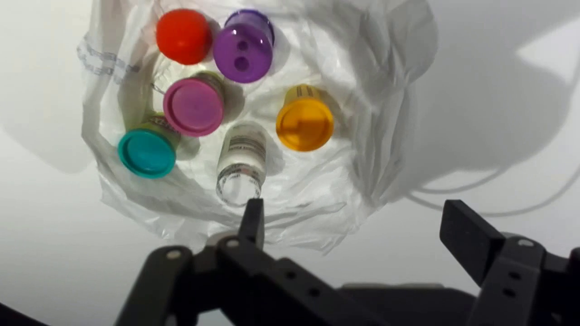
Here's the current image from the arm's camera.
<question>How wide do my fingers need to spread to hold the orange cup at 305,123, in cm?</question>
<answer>around 5.1 centimetres</answer>
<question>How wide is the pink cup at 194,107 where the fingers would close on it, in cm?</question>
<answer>around 5.0 centimetres</answer>
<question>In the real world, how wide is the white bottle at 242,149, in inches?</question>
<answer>around 1.7 inches</answer>
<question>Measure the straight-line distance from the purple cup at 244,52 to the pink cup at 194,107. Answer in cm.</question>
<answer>around 6.7 centimetres</answer>
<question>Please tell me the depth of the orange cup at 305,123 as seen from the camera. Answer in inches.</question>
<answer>around 11.7 inches</answer>
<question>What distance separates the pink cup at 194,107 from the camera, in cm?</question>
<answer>around 28.3 centimetres</answer>
